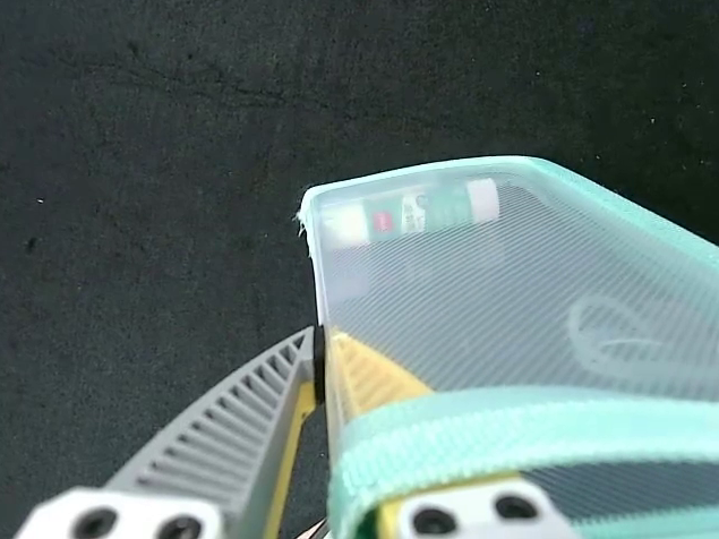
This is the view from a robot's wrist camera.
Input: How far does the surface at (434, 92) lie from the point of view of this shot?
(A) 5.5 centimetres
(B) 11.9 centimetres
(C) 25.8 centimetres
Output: (C) 25.8 centimetres
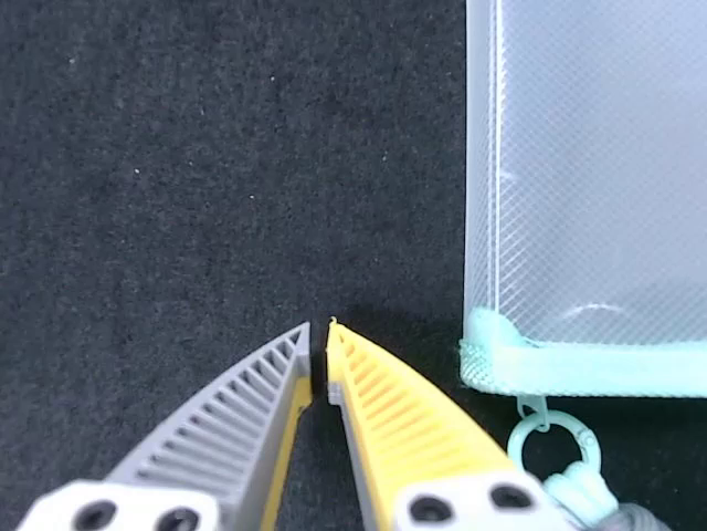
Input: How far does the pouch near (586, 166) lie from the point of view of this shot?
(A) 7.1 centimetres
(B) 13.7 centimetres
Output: (B) 13.7 centimetres
